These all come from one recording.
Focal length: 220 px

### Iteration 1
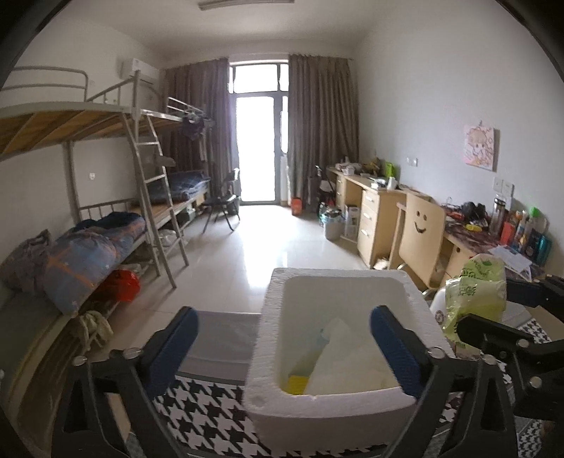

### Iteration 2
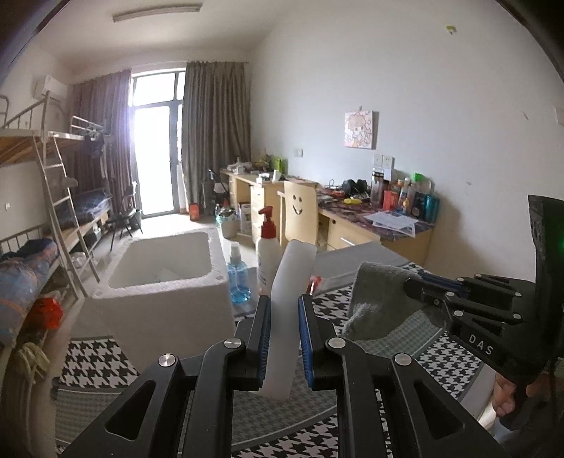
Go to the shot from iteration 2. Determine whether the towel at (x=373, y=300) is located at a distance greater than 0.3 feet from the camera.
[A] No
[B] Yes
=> [B]
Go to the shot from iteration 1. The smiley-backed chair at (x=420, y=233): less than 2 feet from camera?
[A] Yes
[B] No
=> [B]
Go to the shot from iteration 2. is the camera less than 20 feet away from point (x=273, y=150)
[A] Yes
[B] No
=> [A]
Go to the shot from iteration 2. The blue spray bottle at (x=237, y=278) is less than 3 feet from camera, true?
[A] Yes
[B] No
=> [A]
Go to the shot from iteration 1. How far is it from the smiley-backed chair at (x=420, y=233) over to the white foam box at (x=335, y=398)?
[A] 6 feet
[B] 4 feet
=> [B]
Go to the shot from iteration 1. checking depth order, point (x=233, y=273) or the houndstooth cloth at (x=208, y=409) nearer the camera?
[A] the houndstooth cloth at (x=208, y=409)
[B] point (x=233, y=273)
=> [A]
